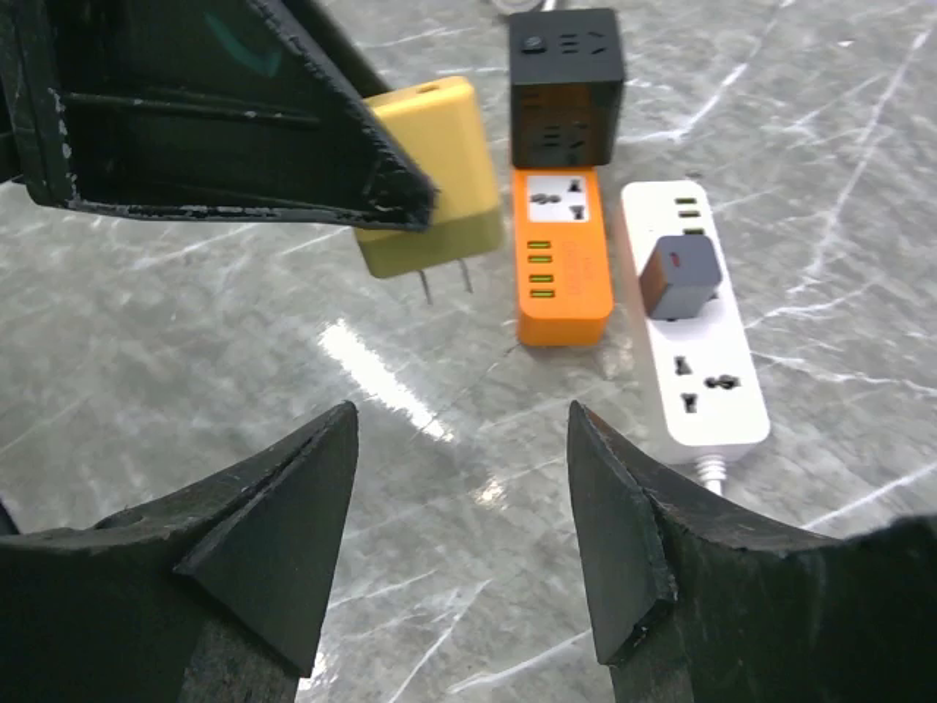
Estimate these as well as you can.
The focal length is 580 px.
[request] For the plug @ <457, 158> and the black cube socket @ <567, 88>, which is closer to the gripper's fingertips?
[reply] plug
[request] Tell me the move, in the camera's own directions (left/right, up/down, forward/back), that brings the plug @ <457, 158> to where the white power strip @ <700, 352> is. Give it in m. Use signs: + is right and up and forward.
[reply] [0.115, -0.051, 0.137]
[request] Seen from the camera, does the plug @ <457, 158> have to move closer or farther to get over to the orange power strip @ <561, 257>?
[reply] farther
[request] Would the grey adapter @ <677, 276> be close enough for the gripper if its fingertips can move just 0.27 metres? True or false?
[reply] true
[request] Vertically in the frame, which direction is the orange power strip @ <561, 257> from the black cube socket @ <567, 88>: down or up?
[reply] down
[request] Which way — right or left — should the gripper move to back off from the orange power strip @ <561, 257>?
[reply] left
